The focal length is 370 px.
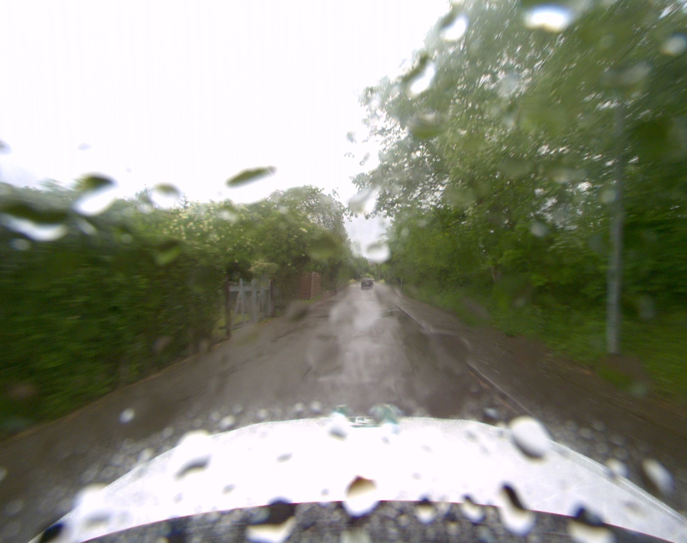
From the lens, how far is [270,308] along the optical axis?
14.1 metres

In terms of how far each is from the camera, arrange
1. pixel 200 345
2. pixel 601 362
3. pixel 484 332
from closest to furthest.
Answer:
pixel 601 362 < pixel 200 345 < pixel 484 332

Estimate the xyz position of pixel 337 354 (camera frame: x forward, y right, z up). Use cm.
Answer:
(746, -10, -166)

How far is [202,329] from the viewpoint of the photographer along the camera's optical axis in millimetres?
7999

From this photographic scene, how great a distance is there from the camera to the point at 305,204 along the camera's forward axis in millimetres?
29937

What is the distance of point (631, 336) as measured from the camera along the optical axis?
511 centimetres

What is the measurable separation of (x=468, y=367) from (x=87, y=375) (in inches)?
216

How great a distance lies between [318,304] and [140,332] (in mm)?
15722

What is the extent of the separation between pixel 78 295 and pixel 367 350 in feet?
16.5

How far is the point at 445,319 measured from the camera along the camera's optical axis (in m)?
12.1

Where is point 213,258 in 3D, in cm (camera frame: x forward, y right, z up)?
(849, -294, 29)

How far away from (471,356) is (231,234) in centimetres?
1207

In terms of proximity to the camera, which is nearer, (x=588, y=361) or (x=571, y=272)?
(x=588, y=361)

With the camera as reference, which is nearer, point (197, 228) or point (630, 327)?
point (630, 327)

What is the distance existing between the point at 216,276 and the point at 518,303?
7.45 meters

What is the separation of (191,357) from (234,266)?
36.2 ft

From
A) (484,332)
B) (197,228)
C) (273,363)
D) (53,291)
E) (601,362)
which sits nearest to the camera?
(53,291)

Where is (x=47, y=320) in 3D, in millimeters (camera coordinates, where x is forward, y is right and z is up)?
(3991, -3095, -510)

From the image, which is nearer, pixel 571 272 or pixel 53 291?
pixel 53 291

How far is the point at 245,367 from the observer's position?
6.27 metres

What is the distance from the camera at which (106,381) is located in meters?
4.98

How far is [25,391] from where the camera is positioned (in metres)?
3.79

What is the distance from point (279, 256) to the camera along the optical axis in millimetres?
15285
